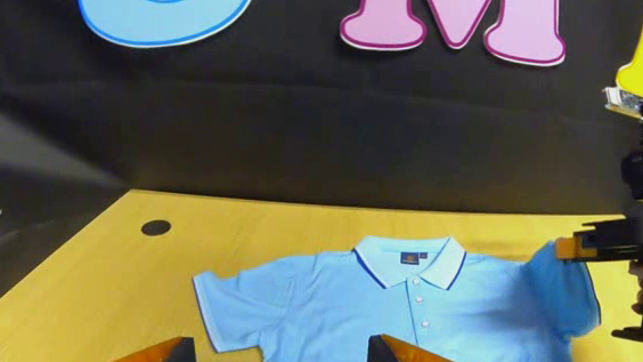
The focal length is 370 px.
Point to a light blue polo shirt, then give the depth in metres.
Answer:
(375,322), 0.411 metres

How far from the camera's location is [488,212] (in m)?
0.646

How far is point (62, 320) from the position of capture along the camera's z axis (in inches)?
13.80

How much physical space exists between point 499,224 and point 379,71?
0.381 m

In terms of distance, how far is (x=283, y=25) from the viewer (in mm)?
450

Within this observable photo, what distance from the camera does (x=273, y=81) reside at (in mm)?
505

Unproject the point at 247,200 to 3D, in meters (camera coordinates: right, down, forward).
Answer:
(-0.139, 0.042, 0.679)

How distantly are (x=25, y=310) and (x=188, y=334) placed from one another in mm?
255

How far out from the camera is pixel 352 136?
0.562 metres

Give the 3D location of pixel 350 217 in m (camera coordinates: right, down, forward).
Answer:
(0.052, 0.072, 0.634)

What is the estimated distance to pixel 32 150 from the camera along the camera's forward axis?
1.814ft

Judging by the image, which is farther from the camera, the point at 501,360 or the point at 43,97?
the point at 43,97

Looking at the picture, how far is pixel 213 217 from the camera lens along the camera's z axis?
61.7cm

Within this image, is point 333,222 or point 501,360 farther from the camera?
point 333,222

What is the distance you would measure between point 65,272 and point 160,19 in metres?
0.452

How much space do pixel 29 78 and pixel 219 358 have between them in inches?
24.51

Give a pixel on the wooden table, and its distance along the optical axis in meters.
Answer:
(91, 297), 0.401 meters

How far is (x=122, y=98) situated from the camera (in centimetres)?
52.6

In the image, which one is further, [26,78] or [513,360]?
[26,78]
